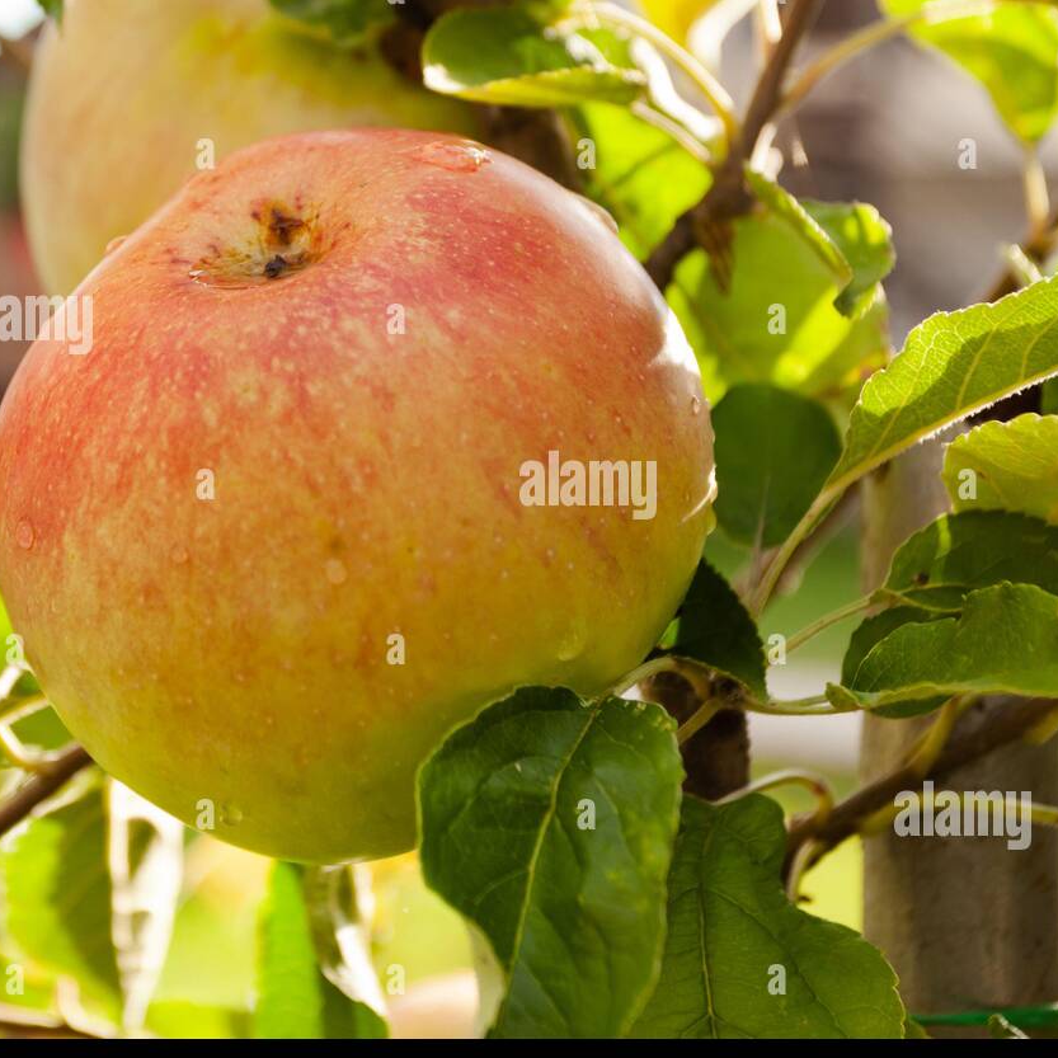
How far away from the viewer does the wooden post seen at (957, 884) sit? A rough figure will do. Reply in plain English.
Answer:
Relative to the camera, the wooden post seen at (957, 884) sits at a depth of 13 inches.
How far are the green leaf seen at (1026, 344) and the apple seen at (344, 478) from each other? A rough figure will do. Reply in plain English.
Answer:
The segment joining the green leaf seen at (1026, 344) and the apple seen at (344, 478) has a length of 3 inches.
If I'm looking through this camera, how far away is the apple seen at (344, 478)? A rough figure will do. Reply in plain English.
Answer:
From the lens, the apple seen at (344, 478) is about 10 inches away.
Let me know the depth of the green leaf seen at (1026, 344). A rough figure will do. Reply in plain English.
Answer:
The z-distance from the camera to the green leaf seen at (1026, 344) is 11 inches.
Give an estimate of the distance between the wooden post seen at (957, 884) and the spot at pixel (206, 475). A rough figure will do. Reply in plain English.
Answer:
From the wooden post seen at (957, 884) to the spot at pixel (206, 475) it is 5 inches.
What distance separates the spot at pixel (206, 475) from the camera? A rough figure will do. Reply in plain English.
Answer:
Measured from the camera, the spot at pixel (206, 475) is 10 inches away.
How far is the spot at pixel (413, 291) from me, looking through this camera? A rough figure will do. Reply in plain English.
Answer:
In camera coordinates, the spot at pixel (413, 291) has a depth of 10 inches.
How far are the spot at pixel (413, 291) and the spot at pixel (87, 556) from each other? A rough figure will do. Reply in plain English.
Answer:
The spot at pixel (413, 291) and the spot at pixel (87, 556) are 2 inches apart.
